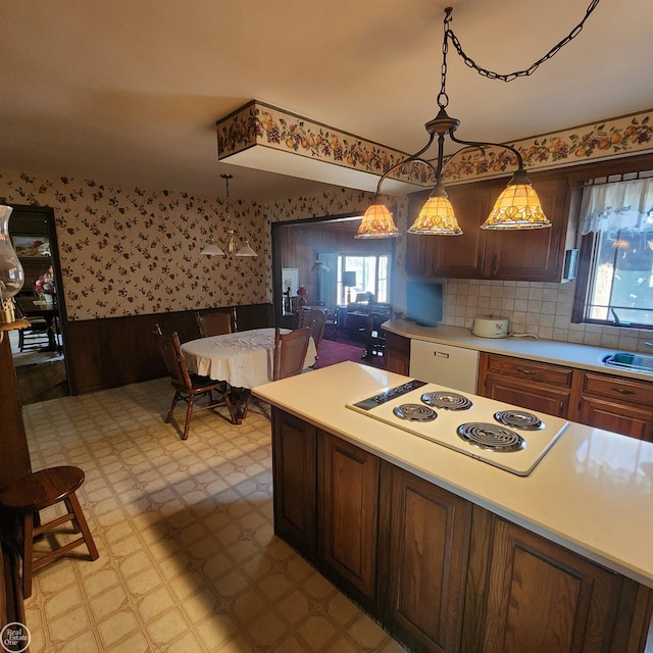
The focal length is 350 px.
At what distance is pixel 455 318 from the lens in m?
3.52

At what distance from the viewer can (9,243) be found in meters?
1.07

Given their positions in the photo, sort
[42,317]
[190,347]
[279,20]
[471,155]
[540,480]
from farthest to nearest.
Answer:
[42,317] → [190,347] → [471,155] → [279,20] → [540,480]

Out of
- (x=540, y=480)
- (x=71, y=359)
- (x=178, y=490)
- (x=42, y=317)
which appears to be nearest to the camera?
(x=540, y=480)

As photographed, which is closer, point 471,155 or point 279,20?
point 279,20

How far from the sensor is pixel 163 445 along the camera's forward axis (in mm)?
2967

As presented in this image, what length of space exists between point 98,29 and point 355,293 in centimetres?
776

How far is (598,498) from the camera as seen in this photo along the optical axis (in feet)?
3.24

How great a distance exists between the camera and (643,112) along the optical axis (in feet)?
6.85

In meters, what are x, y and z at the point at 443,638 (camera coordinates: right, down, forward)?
(0.41, 1.09, 1.24)

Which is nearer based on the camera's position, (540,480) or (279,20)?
(540,480)

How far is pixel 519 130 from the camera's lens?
2.37 meters

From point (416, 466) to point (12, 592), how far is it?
1.82 meters

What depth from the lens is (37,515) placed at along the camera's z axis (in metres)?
1.97

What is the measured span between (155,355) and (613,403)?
15.4 ft

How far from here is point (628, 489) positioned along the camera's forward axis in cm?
103

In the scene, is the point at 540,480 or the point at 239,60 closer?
the point at 540,480

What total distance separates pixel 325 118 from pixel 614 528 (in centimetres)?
231

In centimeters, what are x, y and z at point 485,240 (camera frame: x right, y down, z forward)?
(133, -72, 297)

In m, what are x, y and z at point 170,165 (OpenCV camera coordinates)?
(-1.44, -1.48, 3.27)

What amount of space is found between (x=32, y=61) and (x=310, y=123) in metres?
1.36

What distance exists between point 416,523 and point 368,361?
4.34m

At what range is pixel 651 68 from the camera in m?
1.61
